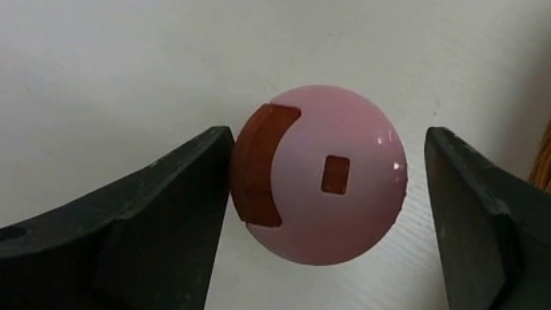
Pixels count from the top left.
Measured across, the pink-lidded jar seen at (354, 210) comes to 4.6 centimeters.
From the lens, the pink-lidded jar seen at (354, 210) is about 13.4 centimeters away.
